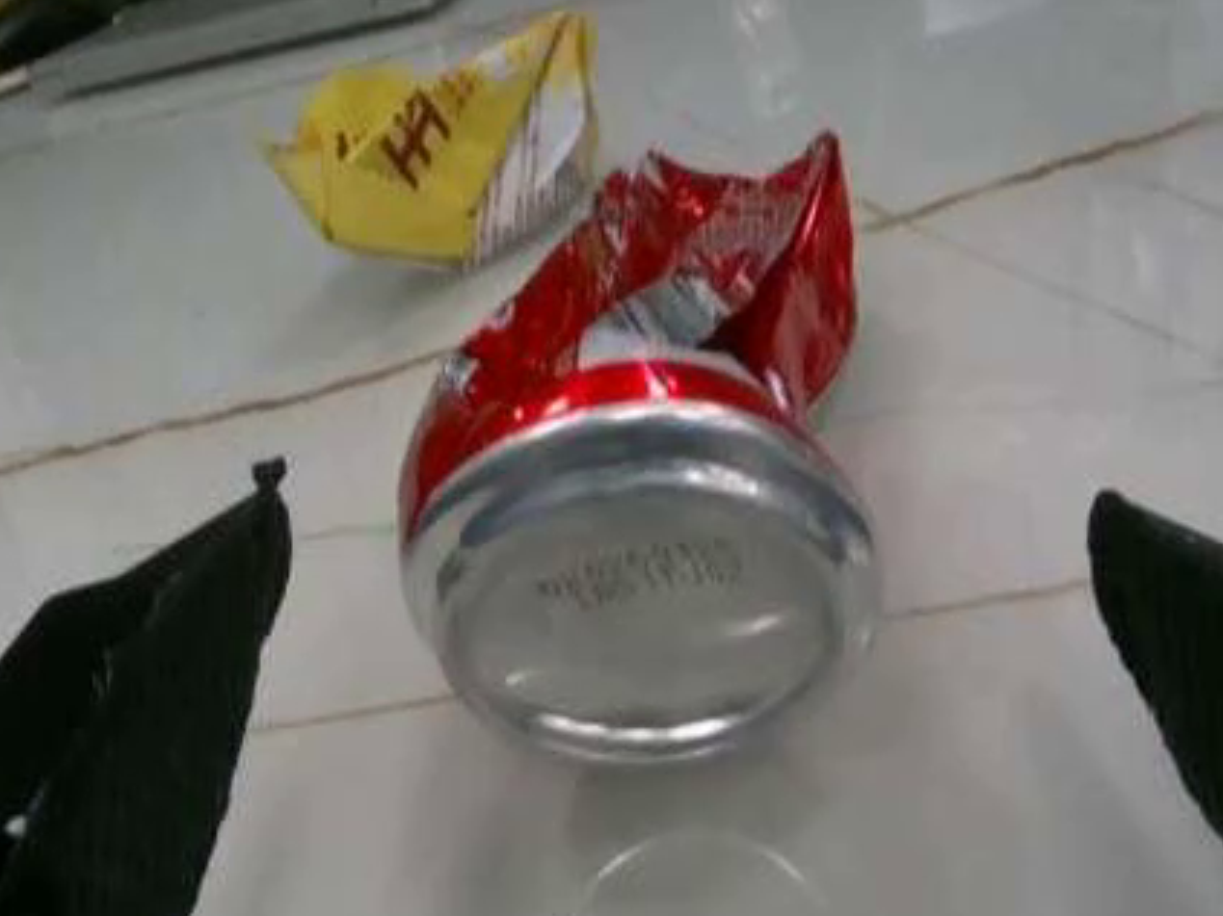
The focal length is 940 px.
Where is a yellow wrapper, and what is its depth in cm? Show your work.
Position in the image: (446, 166)
Endpoints: (300, 197), (590, 117)
Size in pixels = √((590 - 300)² + (197 - 117)²) = 301 px
Physical size ≈ 8.8 cm
Depth = focal length × physical size / size in pixels = 940 × 8.8 / 301 = 27.5 cm
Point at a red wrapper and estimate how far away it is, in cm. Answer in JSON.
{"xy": [698, 281], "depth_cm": 15.9}
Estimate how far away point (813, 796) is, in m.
0.137
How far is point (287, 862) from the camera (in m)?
0.153
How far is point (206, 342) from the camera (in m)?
0.301
